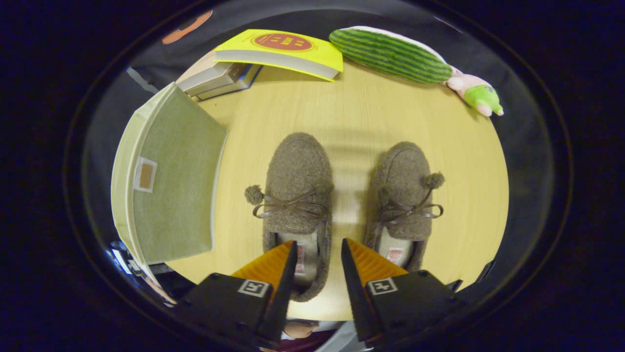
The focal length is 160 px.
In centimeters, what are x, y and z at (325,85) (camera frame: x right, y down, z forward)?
(1.9, -22.5, 27.8)

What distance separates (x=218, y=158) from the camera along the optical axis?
0.25m

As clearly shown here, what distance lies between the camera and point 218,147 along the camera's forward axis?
0.786 ft

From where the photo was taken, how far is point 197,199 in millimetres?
193

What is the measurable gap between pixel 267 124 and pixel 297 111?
6.2 centimetres

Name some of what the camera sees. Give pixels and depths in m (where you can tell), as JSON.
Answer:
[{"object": "green fabric storage box", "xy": [166, 181]}, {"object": "yellow book", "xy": [283, 51]}, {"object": "watermelon-striped plush", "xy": [390, 54]}, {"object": "wooden table", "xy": [352, 112], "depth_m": 0.258}]

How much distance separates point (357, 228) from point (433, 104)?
1.178ft

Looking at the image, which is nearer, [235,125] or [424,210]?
[424,210]

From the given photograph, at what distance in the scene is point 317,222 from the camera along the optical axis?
146 millimetres

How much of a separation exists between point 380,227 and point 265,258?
0.386 feet

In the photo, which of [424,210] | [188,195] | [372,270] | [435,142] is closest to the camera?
[372,270]

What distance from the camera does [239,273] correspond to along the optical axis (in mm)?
75

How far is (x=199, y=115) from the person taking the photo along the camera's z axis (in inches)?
6.63

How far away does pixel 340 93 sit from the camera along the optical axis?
27.1 cm

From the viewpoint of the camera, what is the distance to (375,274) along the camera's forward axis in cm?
7.7

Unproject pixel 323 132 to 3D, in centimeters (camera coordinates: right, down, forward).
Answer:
(1.1, -8.5, 25.1)

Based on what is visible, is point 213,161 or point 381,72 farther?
point 381,72

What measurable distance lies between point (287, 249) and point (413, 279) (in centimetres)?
10.3
